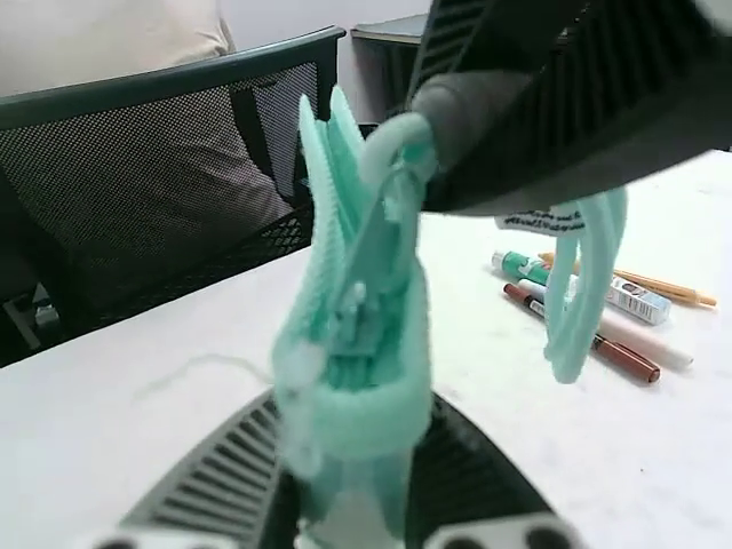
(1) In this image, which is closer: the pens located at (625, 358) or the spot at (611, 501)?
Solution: The spot at (611, 501).
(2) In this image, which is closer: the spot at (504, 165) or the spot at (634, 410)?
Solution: The spot at (504, 165).
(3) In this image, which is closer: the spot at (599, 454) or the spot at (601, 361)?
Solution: The spot at (599, 454).
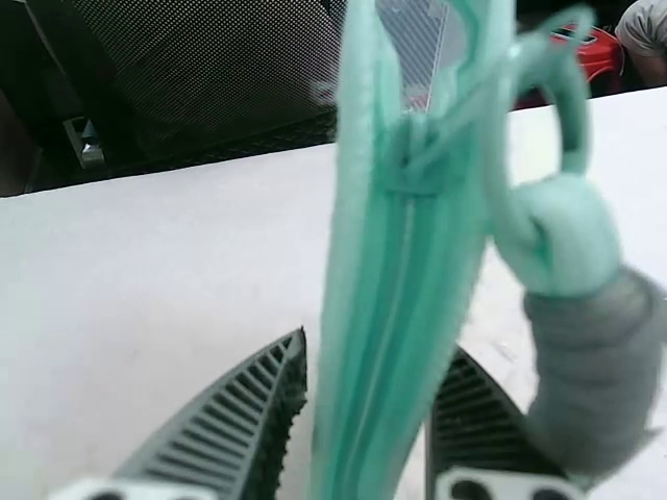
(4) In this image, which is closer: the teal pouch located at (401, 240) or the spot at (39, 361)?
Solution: The teal pouch located at (401, 240).
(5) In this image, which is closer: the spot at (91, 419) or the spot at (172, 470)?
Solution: The spot at (172, 470).
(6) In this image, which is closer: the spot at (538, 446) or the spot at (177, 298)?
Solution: The spot at (538, 446).
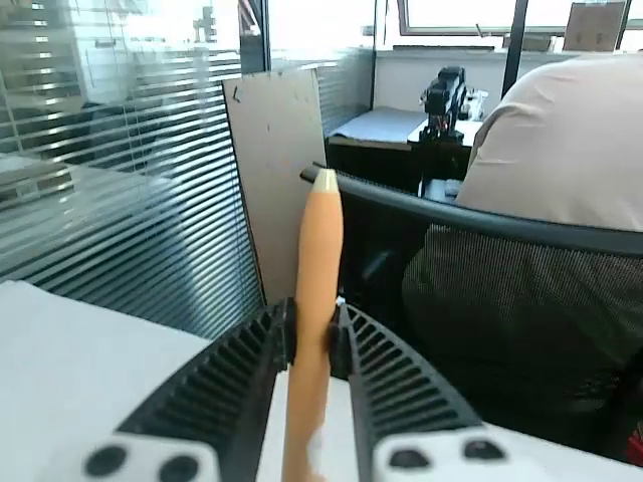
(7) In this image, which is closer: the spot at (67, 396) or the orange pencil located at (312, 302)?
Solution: The orange pencil located at (312, 302).
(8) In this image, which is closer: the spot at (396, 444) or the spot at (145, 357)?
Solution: The spot at (396, 444).
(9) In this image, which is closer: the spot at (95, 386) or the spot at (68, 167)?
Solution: The spot at (95, 386).
